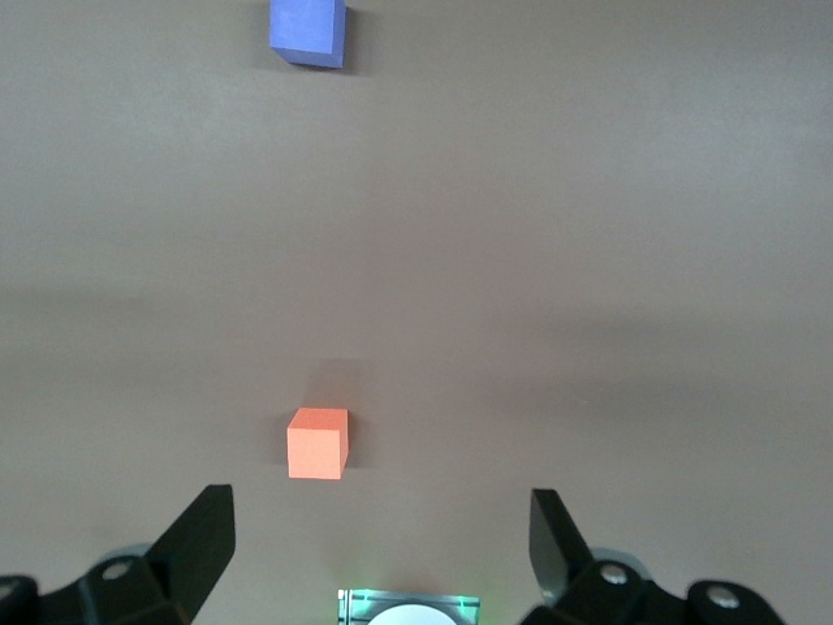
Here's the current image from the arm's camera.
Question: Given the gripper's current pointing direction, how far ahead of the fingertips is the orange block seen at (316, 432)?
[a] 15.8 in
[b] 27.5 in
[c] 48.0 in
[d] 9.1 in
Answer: a

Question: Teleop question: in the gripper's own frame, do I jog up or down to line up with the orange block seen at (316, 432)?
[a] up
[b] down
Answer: b

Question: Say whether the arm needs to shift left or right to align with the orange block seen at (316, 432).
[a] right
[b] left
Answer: b

